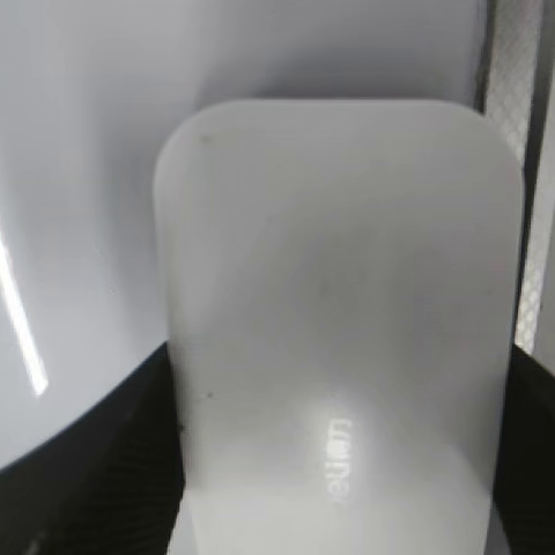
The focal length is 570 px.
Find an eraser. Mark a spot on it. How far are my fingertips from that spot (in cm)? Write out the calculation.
Where the fingertips would meet: pixel (337, 375), depth ≈ 12.1 cm
Eraser: pixel (340, 313), depth ≈ 10.0 cm
Ahead = object depth − fingertip depth = 10.0 − 12.1 = -2.1 cm
Right of the fingertips ≈ 0.1 cm
Down from the fingertips ≈ -1.5 cm
Distance = √(ahead² + right² + down²) = √((-2.1)² + 0.1² + (-1.5)²) = 2.6 cm
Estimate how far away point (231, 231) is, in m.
0.097
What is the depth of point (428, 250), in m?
0.098
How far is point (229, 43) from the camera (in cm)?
11.5
